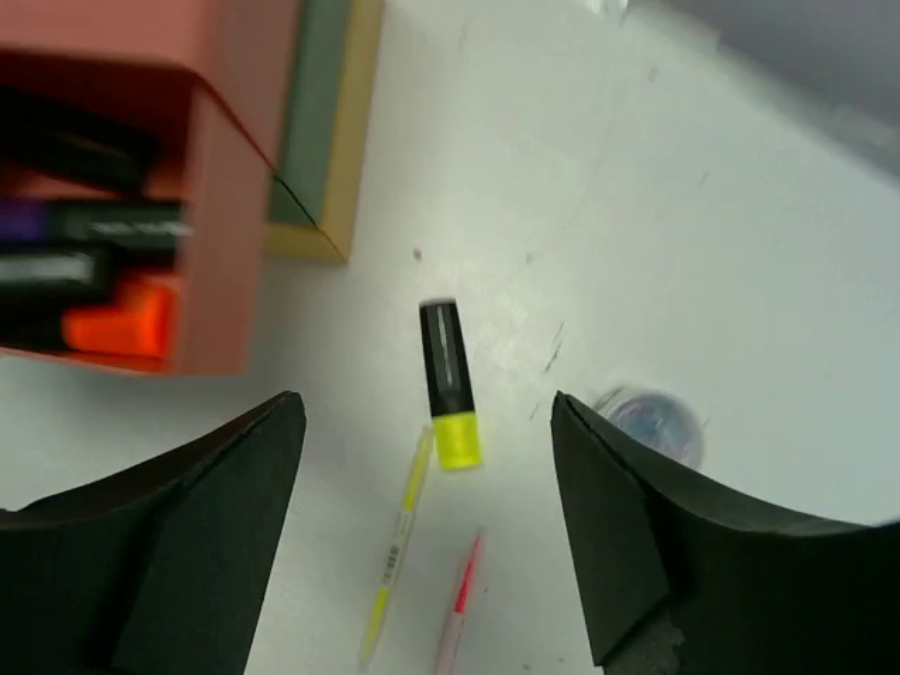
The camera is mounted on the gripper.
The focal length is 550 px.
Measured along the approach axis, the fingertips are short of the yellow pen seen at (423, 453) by 8.7 cm.
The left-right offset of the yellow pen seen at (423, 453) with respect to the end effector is 1.1 cm left.
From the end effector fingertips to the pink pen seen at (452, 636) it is 24.9 cm.
